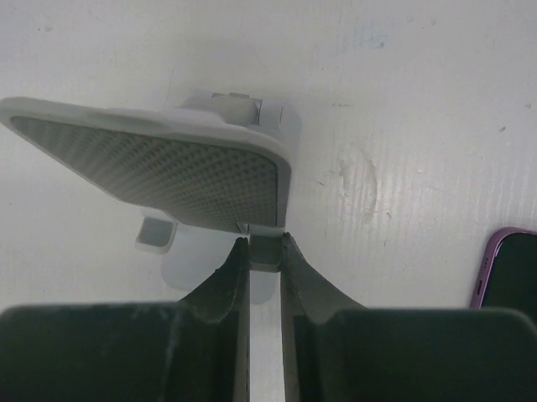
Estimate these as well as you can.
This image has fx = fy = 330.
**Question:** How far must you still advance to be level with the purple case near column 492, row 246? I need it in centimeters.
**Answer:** 1.2

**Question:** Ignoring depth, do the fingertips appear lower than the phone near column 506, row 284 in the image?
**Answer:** no

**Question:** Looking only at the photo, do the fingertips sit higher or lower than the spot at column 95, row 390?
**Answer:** higher

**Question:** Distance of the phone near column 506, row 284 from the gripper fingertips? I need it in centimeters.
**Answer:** 13.2

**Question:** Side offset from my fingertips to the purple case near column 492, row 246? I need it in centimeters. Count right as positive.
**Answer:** +12.1

